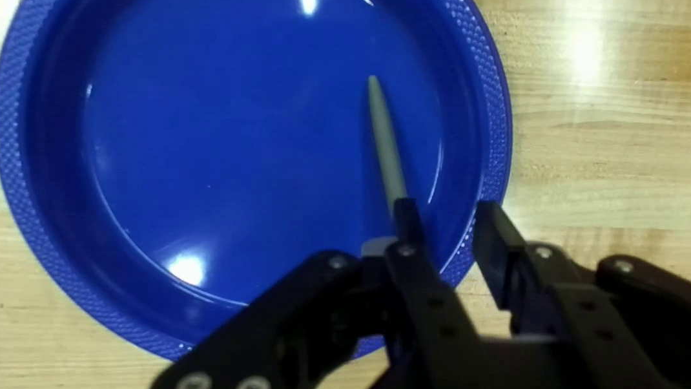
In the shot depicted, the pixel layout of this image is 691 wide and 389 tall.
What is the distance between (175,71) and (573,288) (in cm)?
19.1

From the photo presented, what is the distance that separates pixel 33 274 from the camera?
0.25 m

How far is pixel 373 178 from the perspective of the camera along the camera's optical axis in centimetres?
24.0

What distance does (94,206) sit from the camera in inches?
9.19

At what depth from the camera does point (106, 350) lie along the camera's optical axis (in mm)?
261

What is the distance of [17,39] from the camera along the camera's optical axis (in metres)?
0.19

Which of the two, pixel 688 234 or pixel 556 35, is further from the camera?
pixel 688 234

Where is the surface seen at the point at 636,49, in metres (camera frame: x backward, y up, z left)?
(-0.225, 0.071, -0.143)

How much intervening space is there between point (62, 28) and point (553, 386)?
214 millimetres

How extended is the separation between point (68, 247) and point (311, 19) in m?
0.15

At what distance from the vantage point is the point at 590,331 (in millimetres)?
89

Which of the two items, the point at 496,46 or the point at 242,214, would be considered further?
the point at 242,214

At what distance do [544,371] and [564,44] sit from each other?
18.5 cm

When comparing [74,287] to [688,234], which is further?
[688,234]

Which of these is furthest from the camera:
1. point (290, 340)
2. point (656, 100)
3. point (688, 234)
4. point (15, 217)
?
point (688, 234)

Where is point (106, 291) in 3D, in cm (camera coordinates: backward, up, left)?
(-22.5, -4.5, 11.0)

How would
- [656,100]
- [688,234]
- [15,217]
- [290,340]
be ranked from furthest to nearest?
1. [688,234]
2. [656,100]
3. [15,217]
4. [290,340]

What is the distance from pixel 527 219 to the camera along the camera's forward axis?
0.821 feet

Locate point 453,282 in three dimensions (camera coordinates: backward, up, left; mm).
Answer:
(-236, -44, -54)

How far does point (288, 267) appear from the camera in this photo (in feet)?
0.83

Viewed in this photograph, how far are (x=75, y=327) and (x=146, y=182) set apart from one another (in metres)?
0.09

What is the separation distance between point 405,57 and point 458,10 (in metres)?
0.04

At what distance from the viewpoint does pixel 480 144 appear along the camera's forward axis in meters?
0.22
